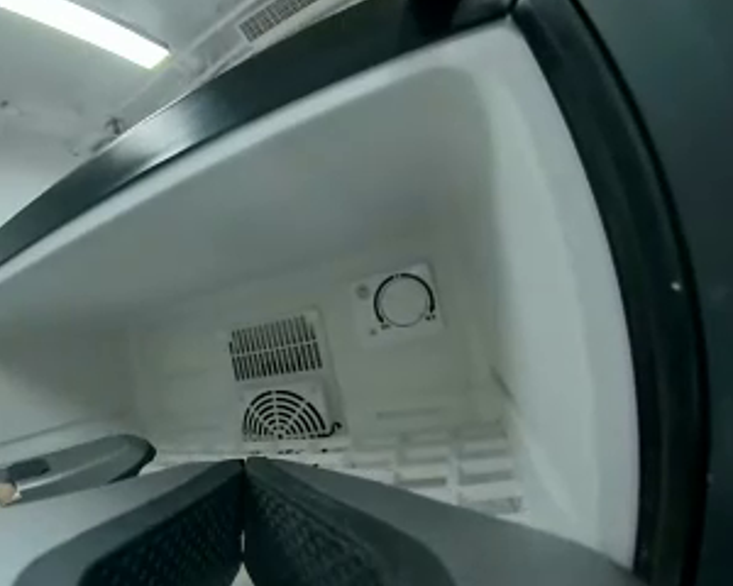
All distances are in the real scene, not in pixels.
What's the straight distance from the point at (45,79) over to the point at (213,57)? 1.333 meters
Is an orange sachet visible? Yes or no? no
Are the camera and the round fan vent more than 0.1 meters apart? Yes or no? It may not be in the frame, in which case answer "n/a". yes
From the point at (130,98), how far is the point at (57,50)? 0.668 meters
